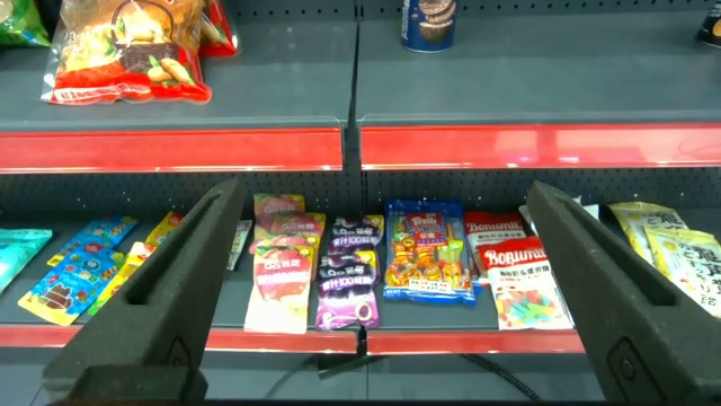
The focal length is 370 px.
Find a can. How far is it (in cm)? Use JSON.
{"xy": [434, 35], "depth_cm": 44.4}
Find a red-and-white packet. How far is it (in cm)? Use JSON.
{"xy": [532, 308], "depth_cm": 63.2}
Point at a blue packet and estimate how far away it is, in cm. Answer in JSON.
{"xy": [429, 276], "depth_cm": 65.9}
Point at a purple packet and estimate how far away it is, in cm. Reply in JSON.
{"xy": [346, 271], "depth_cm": 69.2}
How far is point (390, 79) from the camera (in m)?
0.41
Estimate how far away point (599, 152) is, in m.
0.34
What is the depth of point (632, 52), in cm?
44.5
